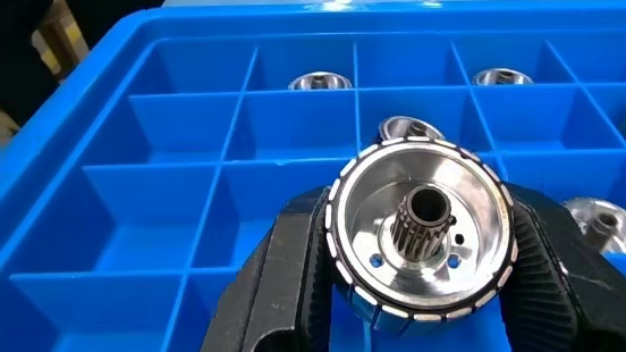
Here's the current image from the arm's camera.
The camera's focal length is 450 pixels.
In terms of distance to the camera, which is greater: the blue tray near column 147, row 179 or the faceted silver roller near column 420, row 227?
The blue tray.

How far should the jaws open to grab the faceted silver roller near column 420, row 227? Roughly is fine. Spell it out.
Three centimetres.

